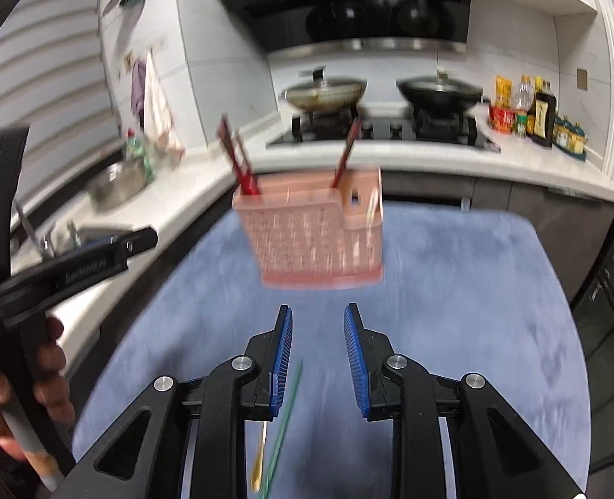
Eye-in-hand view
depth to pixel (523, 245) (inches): 13.9
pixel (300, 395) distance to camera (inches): 10.1
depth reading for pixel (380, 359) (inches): 3.2
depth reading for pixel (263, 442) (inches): 8.5
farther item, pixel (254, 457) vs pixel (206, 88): pixel (206, 88)
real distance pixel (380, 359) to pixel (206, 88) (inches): 36.8
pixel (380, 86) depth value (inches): 38.4
